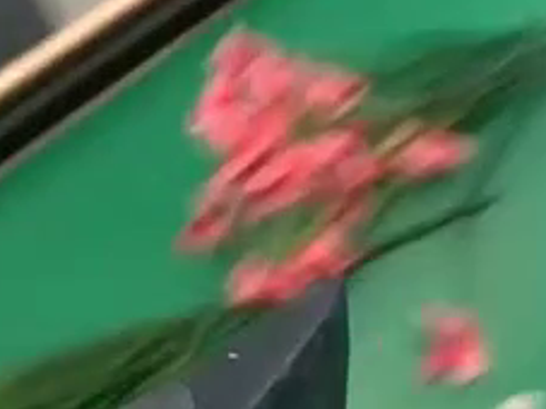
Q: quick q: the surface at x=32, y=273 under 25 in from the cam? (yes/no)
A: Yes.
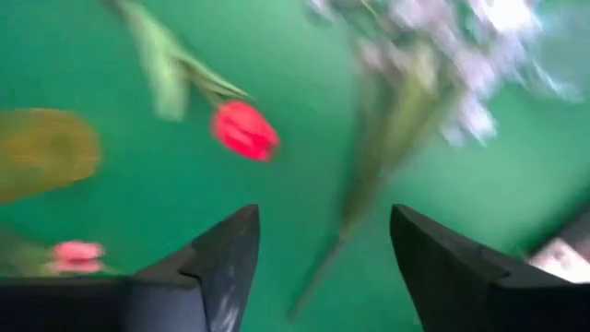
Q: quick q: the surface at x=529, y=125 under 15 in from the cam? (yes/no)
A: Yes.
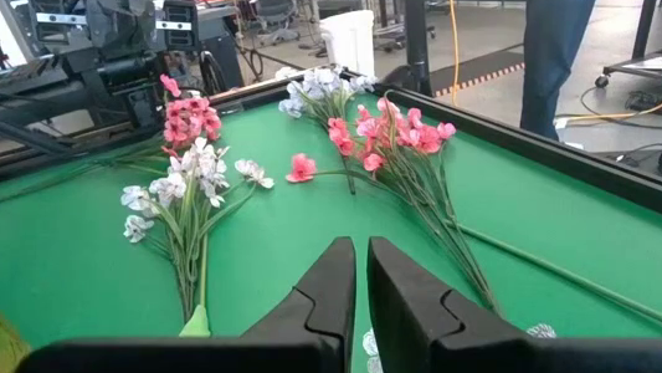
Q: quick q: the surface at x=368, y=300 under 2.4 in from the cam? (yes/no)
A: No.
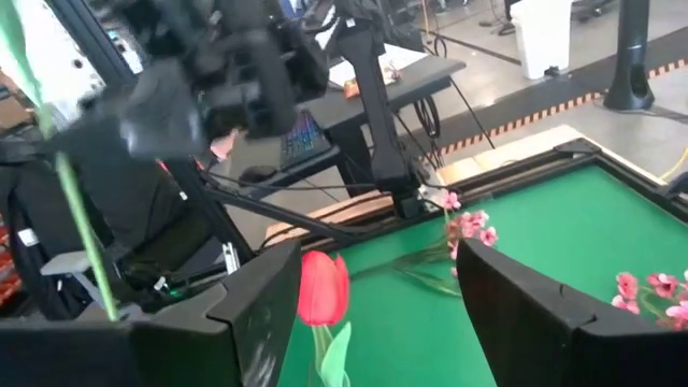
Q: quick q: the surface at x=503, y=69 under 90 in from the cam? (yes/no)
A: No.
